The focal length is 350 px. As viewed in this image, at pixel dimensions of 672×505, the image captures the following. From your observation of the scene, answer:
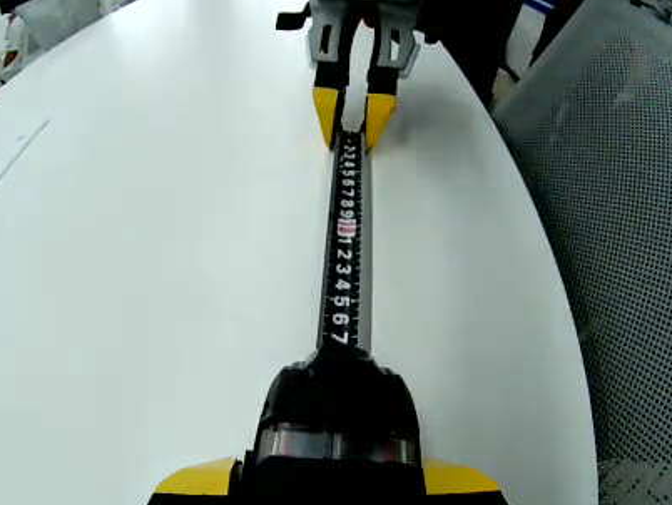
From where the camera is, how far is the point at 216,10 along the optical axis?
2.191 feet

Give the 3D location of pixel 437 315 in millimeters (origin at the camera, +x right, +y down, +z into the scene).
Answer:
(56, 34, 189)

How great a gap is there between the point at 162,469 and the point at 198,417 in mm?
33

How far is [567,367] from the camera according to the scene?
0.550 ft

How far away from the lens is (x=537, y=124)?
297mm

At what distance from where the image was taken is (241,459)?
139mm

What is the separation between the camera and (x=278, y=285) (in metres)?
0.20

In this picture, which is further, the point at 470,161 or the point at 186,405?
the point at 470,161

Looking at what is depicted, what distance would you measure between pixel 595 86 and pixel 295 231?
286mm

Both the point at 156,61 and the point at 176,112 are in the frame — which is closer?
the point at 176,112

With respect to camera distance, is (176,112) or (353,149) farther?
(176,112)

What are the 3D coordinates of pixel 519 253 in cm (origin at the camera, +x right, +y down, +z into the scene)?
(12.3, -0.2, 21.9)

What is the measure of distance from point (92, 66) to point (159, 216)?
22.02 inches

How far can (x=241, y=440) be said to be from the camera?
5.69 inches

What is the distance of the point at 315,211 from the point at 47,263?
21.1 centimetres

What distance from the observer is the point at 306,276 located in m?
0.20

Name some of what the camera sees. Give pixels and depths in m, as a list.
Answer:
- black tape measure case (331, 472): 0.073 m

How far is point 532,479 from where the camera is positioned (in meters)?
0.13
